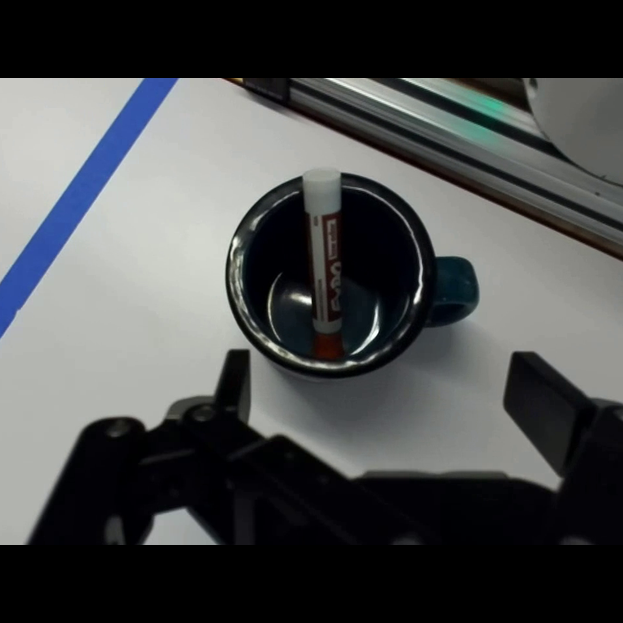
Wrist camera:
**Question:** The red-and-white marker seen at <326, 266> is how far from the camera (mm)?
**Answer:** about 250 millimeters

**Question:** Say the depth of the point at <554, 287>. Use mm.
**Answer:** about 331 millimeters

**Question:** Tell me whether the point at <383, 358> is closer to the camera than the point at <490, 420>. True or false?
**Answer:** true

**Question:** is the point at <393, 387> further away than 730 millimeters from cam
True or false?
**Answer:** false

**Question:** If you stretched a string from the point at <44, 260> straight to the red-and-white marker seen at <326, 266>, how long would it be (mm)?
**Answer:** about 212 millimeters

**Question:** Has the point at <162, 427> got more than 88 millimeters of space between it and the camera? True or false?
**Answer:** true

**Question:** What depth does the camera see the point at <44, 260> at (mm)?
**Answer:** about 330 millimeters

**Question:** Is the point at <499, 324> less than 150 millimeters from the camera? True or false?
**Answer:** false

